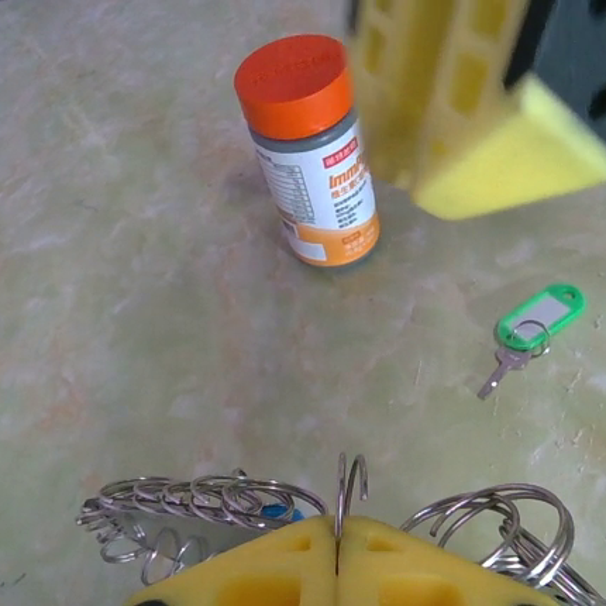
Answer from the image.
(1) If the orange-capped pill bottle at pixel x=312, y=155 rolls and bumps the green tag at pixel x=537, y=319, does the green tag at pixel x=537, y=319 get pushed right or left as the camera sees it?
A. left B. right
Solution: B
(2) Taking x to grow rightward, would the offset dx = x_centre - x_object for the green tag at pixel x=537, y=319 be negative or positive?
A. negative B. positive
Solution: A
